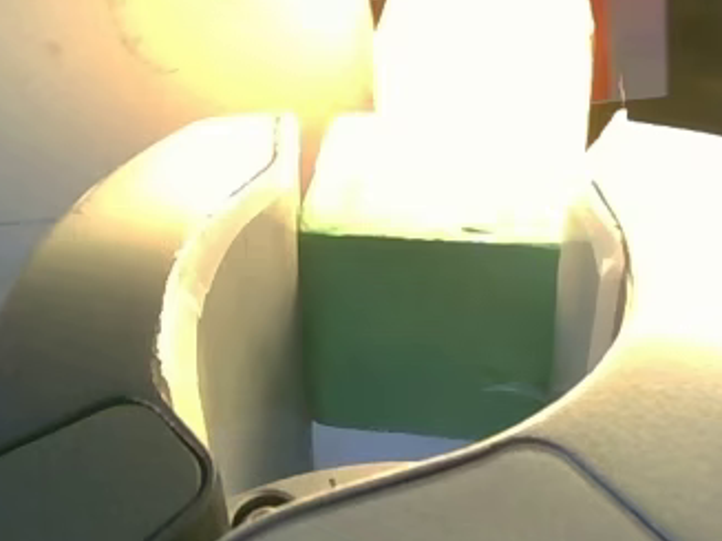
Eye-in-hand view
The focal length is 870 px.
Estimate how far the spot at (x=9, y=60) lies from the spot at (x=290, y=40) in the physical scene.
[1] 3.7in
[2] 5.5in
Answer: 1
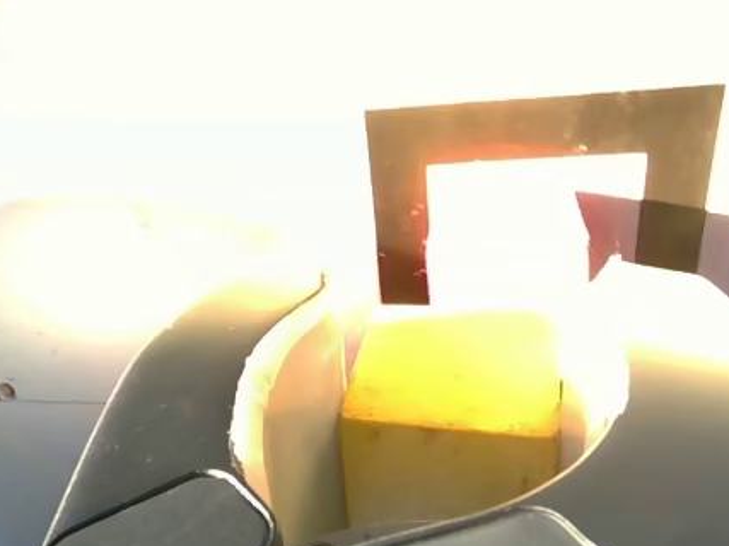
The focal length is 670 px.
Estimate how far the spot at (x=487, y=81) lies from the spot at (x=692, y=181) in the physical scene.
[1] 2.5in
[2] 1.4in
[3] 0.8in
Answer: 1
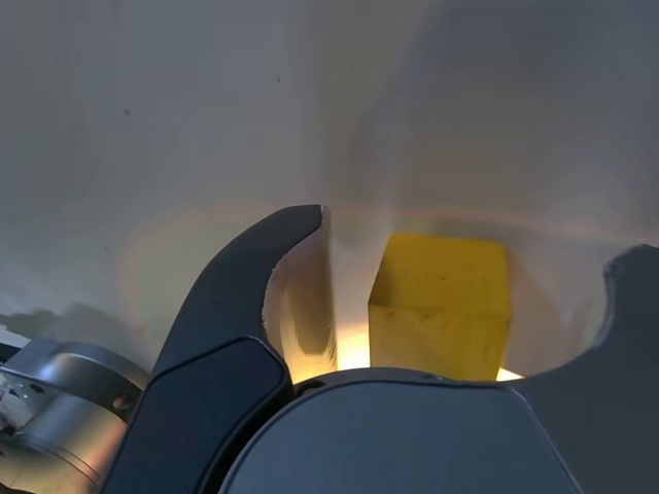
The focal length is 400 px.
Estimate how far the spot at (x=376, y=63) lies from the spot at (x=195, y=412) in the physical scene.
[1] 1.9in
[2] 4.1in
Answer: 2
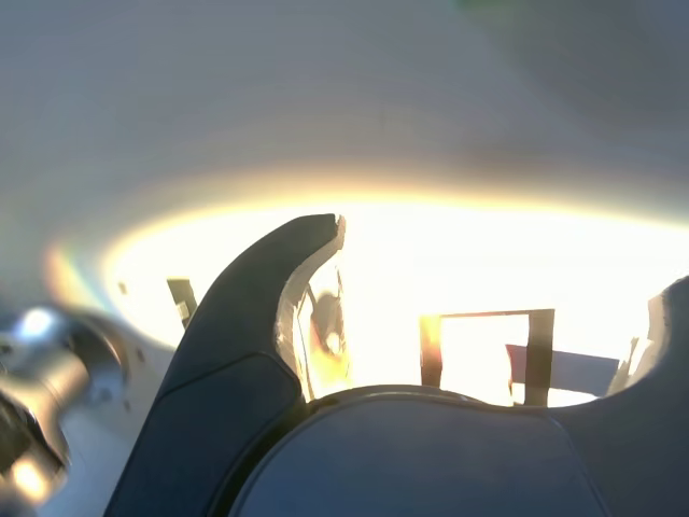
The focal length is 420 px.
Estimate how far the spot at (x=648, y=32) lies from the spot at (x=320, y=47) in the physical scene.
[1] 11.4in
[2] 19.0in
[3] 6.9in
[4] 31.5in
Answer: 3
